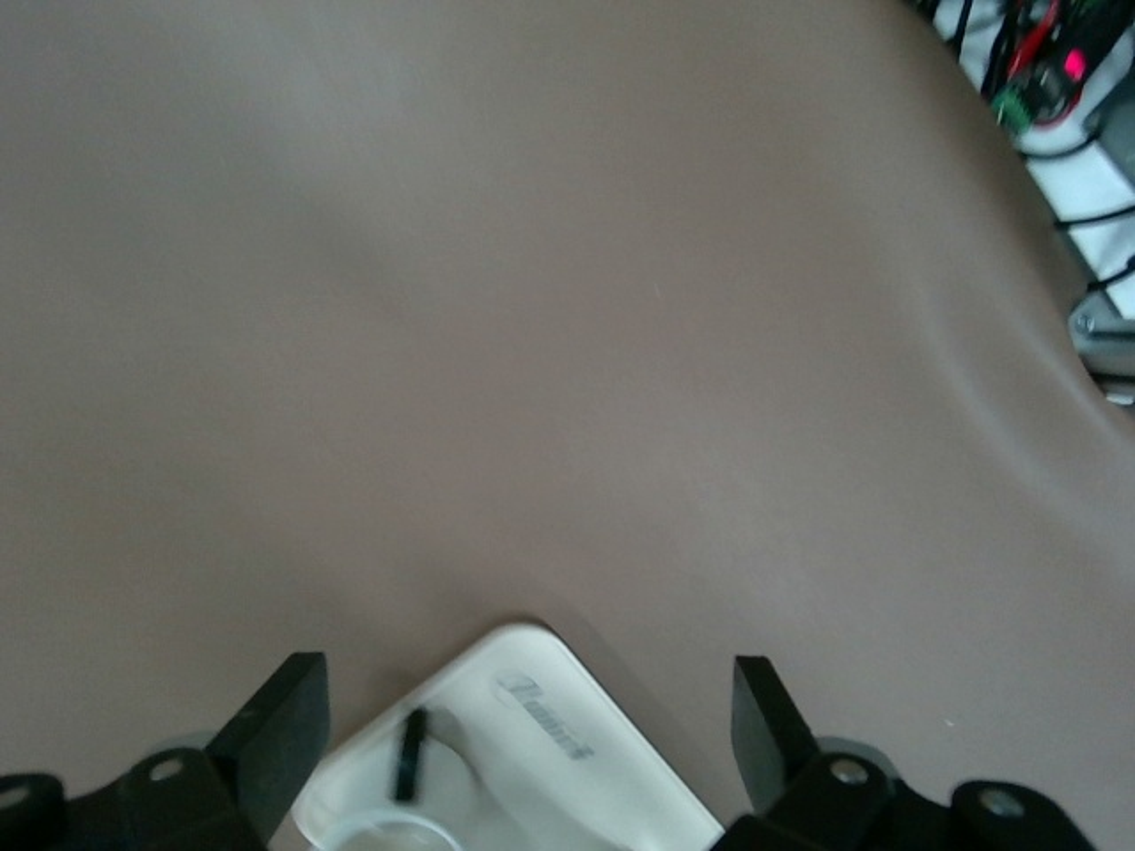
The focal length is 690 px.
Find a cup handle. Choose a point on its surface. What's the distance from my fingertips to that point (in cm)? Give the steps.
Where the fingertips would meet: at (530, 692), depth ~ 16.4 cm
Cup handle: at (412, 754), depth ~ 40.3 cm
Ahead = object depth - fingertip depth = 40.3 - 16.4 = 23.9 cm
Right of the fingertips ~ -8.5 cm
Down from the fingertips ~ 12.7 cm
Distance = sqrt(ahead**2 + right**2 + down**2) = sqrt(23.9**2 + (-8.5)**2 + 12.7**2) = 28.4 cm
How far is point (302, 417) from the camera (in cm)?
43.1
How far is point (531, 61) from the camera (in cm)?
41.2
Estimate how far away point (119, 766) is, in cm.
45.3
